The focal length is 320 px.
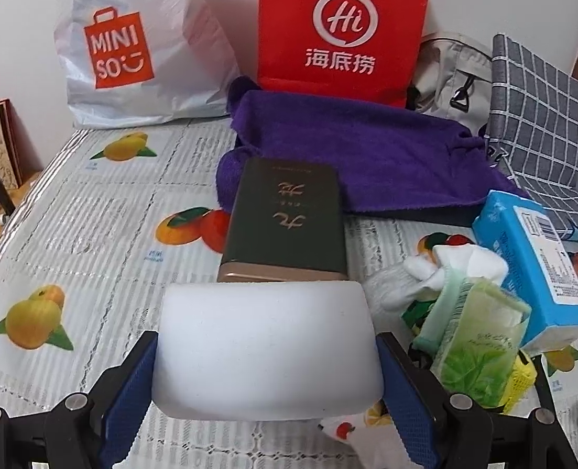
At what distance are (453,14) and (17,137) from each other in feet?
3.131

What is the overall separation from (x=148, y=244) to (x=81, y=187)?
0.435ft

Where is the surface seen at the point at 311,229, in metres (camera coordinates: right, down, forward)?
(0.014, -0.003, 0.210)

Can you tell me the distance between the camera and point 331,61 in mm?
401

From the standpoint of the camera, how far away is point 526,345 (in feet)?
0.687

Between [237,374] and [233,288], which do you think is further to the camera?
[233,288]

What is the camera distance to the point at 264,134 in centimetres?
39.4

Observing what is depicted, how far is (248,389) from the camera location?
0.093 m

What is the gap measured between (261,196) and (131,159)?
0.213 m

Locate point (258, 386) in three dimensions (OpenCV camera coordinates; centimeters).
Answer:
(-0.9, 4.8, 9.4)

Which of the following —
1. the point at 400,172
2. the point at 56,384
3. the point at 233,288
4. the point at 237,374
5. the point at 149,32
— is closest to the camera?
the point at 237,374

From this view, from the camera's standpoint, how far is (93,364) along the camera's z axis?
0.184m

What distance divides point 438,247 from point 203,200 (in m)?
0.217

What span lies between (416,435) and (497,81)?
0.487 metres

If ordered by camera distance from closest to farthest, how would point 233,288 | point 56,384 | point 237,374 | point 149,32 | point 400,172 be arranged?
point 237,374 < point 233,288 < point 56,384 < point 149,32 < point 400,172

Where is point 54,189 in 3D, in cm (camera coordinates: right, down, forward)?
(-27.2, -5.7, 30.1)

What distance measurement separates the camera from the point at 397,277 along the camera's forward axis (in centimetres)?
26.5

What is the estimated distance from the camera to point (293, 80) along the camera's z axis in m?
0.427

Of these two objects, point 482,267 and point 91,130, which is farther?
point 91,130

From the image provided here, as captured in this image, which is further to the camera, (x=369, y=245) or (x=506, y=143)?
(x=506, y=143)

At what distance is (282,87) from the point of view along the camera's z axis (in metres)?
0.435

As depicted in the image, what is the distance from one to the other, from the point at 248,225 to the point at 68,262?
177 mm

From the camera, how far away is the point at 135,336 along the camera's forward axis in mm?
206
